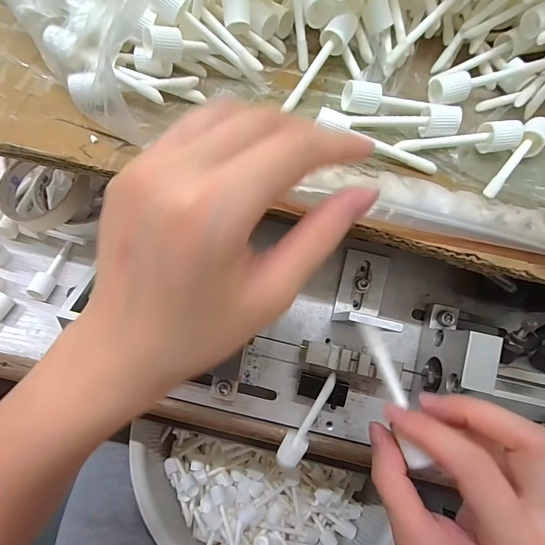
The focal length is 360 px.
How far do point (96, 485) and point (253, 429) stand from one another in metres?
0.28

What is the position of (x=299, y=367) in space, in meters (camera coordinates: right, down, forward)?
(0.022, 0.078, 0.286)

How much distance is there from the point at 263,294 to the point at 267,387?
7.03 inches

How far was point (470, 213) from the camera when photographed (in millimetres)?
213

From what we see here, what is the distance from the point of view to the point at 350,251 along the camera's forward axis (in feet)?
0.96

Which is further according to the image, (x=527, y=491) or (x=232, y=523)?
(x=232, y=523)

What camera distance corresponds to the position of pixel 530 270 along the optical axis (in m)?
0.22

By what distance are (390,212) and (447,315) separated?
0.384 ft

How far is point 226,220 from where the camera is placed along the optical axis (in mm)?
103

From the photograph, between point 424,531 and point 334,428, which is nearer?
point 424,531

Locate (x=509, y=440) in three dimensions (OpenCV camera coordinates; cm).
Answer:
(10.7, 7.6, 16.2)

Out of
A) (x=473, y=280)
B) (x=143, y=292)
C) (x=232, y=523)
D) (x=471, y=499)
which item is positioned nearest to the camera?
(x=143, y=292)

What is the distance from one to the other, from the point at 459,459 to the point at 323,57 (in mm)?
254

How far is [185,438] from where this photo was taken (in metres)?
0.49

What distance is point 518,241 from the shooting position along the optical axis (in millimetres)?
214

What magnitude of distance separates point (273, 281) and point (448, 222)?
0.448ft

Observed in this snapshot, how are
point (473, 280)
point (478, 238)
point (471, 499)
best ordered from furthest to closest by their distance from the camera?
point (473, 280), point (478, 238), point (471, 499)

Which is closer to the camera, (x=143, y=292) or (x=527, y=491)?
(x=143, y=292)

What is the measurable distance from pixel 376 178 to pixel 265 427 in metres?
0.20

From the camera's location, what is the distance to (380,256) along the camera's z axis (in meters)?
0.29

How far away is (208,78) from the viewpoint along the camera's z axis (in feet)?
0.86

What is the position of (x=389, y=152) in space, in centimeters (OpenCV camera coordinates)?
(7.5, -7.6, 24.0)

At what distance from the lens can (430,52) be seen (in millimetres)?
291
